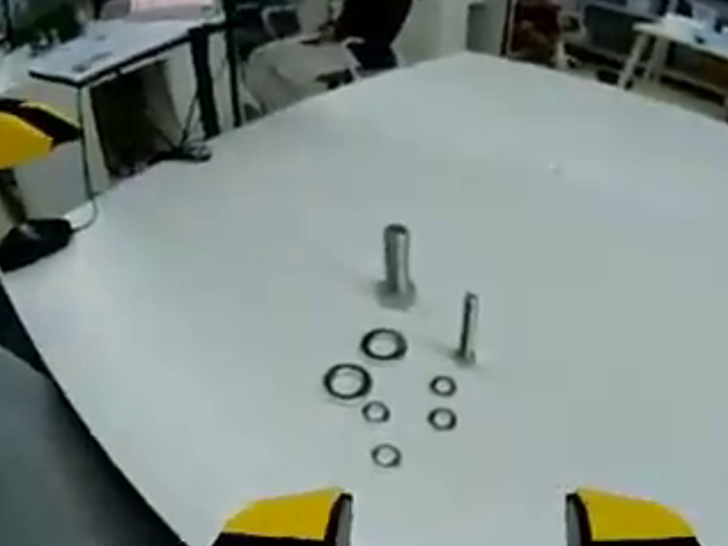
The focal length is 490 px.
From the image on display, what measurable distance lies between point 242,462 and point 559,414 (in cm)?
21.6

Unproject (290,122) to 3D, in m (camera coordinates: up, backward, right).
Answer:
(0.245, -0.766, -0.125)

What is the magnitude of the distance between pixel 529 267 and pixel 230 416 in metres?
0.296

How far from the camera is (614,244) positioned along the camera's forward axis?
465 millimetres

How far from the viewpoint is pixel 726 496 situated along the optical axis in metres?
0.230

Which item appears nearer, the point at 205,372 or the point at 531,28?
the point at 205,372

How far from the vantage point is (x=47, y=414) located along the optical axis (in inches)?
12.46

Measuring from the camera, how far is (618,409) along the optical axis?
30.1 cm

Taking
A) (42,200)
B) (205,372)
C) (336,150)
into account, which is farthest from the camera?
(42,200)

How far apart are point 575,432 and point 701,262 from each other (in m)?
0.291

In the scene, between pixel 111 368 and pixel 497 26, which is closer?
pixel 111 368

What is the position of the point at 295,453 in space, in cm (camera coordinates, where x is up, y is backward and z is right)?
(-11.5, -29.6, -4.7)

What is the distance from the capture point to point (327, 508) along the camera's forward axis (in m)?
0.095

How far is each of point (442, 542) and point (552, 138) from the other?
0.641m

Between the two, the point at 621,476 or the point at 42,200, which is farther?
the point at 42,200

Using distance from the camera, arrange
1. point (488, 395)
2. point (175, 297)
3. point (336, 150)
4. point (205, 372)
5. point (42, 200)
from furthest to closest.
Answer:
point (42, 200) → point (336, 150) → point (175, 297) → point (205, 372) → point (488, 395)

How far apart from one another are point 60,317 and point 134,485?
0.219 m

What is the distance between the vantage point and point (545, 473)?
10.63 inches

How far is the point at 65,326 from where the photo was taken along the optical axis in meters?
0.399

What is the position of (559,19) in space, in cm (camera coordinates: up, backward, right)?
(247.8, -393.8, 178.7)

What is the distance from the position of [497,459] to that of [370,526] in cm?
9.1

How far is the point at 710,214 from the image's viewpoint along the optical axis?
518 mm

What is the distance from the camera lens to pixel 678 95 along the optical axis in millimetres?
3535
